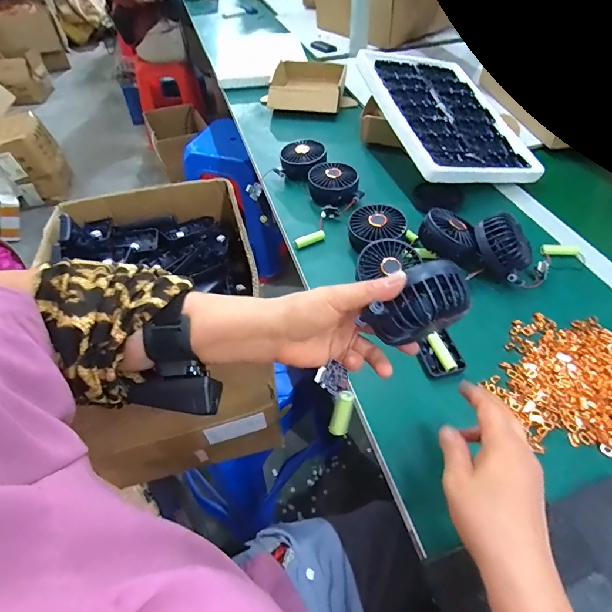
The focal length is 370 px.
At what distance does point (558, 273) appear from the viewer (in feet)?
1.716

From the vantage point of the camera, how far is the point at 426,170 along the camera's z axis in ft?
1.895

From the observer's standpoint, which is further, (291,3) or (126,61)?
(126,61)

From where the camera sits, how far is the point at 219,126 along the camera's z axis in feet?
4.240

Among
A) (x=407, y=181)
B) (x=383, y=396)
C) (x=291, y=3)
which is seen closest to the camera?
(x=383, y=396)

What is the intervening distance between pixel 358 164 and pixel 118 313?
574 mm

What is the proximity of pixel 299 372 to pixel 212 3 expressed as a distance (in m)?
1.646

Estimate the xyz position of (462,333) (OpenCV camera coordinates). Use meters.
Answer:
(0.195, 0.035, 0.462)

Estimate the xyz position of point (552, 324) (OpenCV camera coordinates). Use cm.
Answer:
(31.4, 2.4, 47.1)

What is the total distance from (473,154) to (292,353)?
52.5cm

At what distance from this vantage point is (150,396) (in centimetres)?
30.9

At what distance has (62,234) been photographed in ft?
1.673

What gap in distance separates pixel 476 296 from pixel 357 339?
0.239 m

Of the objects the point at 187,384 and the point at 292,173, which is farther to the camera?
the point at 292,173

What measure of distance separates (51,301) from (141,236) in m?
0.348

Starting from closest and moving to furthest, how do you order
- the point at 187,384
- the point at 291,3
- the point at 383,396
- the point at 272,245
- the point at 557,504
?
1. the point at 187,384
2. the point at 557,504
3. the point at 383,396
4. the point at 272,245
5. the point at 291,3

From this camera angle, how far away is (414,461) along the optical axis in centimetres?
39.2

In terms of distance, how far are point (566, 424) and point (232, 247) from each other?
0.490m

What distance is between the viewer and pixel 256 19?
4.677 feet

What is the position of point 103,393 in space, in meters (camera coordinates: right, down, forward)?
(-0.161, 0.069, 0.295)

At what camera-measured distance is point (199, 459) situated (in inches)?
21.15

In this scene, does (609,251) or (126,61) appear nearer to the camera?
(609,251)

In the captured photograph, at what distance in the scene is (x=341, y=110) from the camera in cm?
87.6
